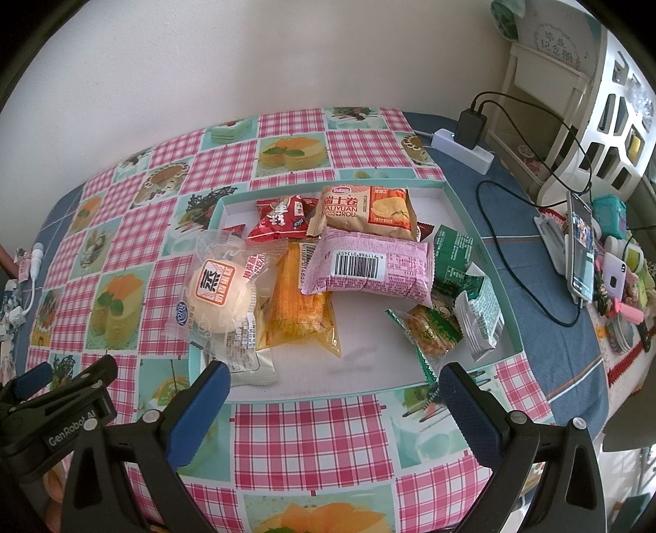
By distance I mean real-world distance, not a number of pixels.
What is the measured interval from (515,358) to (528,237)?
19.5 cm

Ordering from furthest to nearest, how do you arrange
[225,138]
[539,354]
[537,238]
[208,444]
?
[225,138], [537,238], [539,354], [208,444]

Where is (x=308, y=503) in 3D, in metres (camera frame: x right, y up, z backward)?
(-0.018, -0.162, -0.139)

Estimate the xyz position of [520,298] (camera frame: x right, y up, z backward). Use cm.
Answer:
(22.3, -1.2, -23.8)

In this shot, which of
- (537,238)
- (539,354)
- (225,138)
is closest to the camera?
(539,354)

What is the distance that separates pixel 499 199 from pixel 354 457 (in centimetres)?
40.2

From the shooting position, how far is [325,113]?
0.413 m

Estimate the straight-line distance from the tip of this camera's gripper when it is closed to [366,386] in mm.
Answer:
87

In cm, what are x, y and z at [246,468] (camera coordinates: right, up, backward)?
(-6.9, -14.2, -15.5)

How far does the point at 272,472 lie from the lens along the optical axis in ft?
0.504

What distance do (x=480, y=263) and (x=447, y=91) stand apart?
18.89 inches

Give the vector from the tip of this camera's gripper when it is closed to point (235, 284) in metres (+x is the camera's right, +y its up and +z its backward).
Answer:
(-0.070, 0.039, -0.042)

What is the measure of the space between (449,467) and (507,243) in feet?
0.923

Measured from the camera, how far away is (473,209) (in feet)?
1.005

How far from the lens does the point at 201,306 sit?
16.6 cm

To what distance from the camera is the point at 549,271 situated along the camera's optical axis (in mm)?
257

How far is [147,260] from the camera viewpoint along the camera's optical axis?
0.885ft

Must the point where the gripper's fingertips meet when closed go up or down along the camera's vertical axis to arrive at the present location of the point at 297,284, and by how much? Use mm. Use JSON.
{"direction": "up", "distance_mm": 40}

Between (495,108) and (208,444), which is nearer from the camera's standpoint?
(208,444)

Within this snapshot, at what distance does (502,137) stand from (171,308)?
77.2 cm

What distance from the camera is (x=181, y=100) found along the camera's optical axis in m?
0.360

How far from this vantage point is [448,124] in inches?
17.81

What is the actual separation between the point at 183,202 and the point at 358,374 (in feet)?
1.115

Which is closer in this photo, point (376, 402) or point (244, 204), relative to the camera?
point (376, 402)

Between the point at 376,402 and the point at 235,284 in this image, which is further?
the point at 376,402

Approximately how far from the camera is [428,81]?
39.5 cm

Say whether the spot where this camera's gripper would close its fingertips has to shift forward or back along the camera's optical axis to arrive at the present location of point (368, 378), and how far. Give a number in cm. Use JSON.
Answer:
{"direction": "forward", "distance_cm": 7.3}
